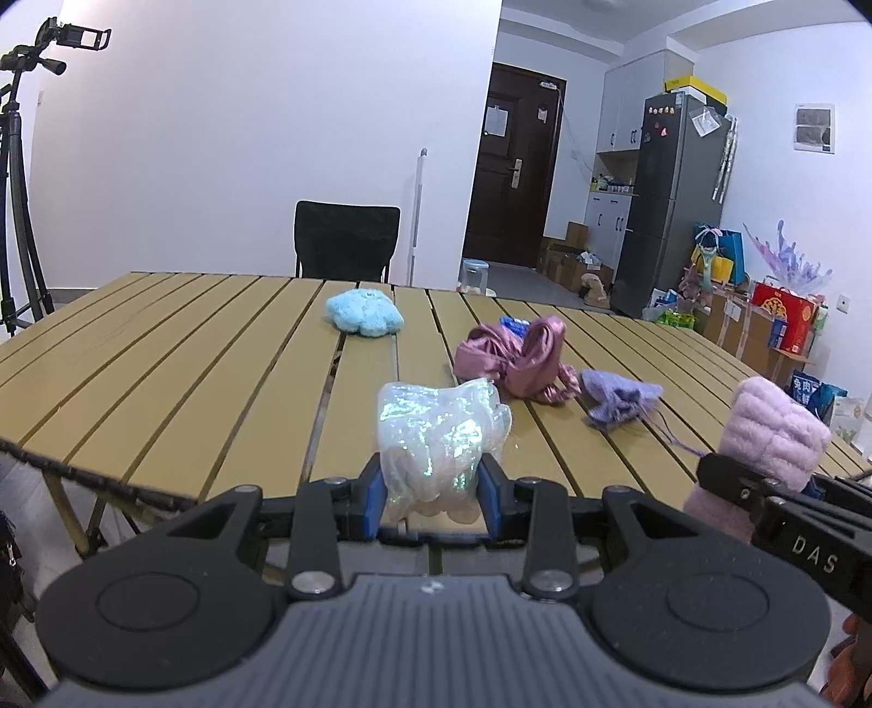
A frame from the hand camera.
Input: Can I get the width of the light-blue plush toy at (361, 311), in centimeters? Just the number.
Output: 8.9
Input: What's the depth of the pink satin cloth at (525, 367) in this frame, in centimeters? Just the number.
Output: 33.3
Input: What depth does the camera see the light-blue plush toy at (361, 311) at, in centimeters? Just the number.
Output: 47.5
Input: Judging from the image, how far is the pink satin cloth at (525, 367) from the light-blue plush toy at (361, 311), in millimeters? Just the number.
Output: 226
